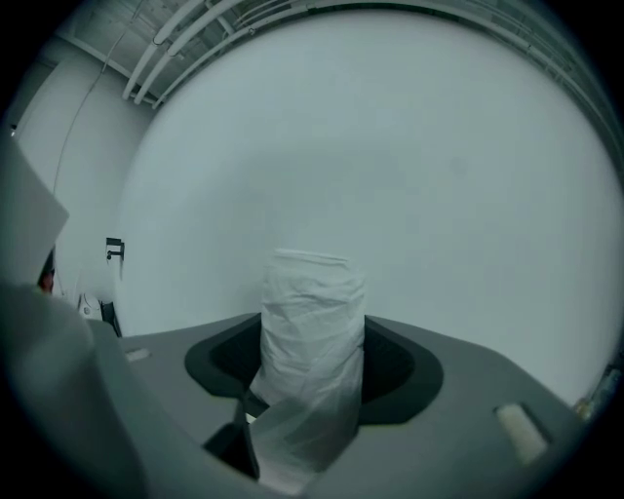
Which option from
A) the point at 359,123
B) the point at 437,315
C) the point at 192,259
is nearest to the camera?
the point at 437,315

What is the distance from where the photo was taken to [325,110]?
0.16 meters

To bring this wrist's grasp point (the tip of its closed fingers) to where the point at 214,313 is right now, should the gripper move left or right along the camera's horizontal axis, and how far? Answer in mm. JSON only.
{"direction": "left", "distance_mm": 127}

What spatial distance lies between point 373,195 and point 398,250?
0.06 meters

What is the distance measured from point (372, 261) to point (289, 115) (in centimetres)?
23.6

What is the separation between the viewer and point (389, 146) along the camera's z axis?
14.3 centimetres

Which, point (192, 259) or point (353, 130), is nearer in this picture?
point (353, 130)

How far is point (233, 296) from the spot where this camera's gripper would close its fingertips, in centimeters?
10.8

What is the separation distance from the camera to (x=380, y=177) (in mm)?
142

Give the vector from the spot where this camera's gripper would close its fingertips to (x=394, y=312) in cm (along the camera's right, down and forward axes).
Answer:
(8.7, 1.1, 2.1)

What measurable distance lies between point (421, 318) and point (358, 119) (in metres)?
0.25

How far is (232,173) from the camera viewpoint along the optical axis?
0.613ft

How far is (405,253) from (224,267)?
20.9 cm

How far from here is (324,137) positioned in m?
0.16

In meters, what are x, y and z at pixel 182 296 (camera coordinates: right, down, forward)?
(-0.206, 0.078, 0.182)

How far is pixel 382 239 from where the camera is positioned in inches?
5.38

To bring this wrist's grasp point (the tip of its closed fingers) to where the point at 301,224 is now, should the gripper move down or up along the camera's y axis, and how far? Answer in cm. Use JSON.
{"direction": "up", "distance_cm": 7.7}

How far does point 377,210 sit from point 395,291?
83 mm

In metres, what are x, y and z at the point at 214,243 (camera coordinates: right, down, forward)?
(-0.136, -0.006, 0.180)

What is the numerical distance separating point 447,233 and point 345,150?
14.5cm

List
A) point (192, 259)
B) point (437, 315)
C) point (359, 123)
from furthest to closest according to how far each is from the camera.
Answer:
1. point (192, 259)
2. point (359, 123)
3. point (437, 315)

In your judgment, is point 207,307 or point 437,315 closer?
point 437,315

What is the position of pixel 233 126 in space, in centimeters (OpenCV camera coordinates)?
(-14.3, -22.0, 20.2)

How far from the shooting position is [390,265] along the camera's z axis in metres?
0.13

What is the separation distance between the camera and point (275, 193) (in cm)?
16.3

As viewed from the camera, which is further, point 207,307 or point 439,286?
point 207,307

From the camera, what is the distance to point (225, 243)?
0.578 feet
